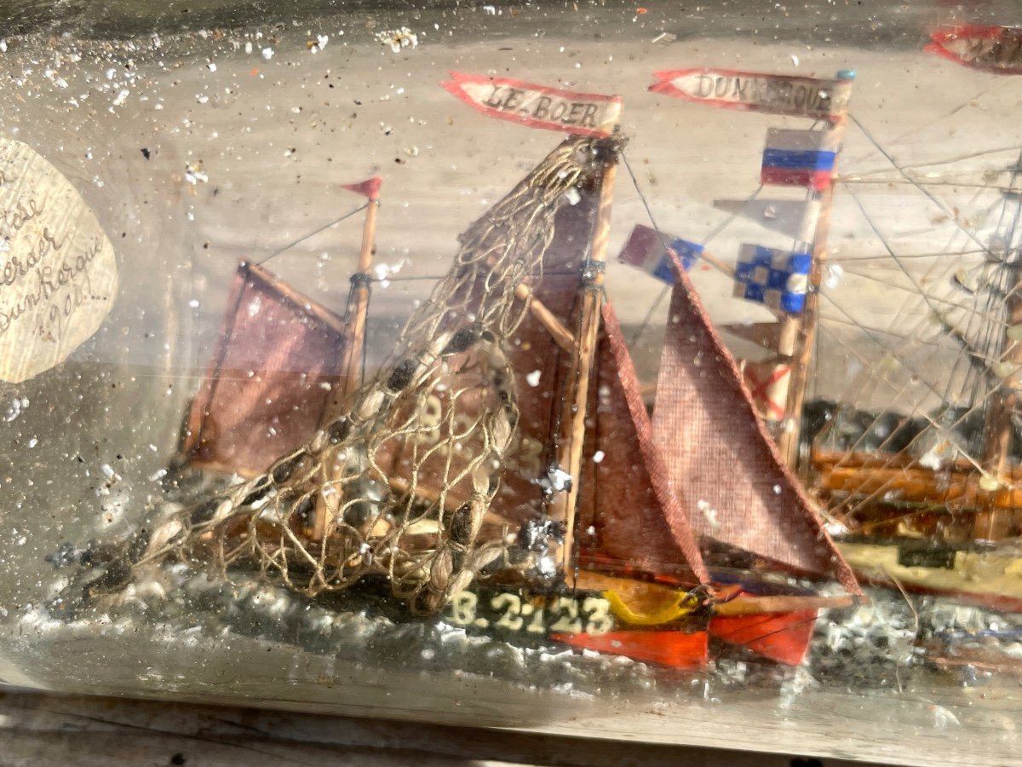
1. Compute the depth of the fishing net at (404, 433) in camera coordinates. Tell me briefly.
The fishing net at (404, 433) has a depth from the camera of 4.6 inches.
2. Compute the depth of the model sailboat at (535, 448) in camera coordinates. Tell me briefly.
The model sailboat at (535, 448) has a depth from the camera of 4.5 inches.
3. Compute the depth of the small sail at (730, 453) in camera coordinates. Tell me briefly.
The small sail at (730, 453) has a depth from the camera of 4.6 inches.
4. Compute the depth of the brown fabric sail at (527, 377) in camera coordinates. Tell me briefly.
The brown fabric sail at (527, 377) has a depth from the camera of 4.6 inches.
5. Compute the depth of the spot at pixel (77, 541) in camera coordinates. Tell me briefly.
The spot at pixel (77, 541) has a depth from the camera of 5.2 inches.
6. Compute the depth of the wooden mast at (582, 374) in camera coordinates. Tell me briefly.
The wooden mast at (582, 374) has a depth from the camera of 4.5 inches.
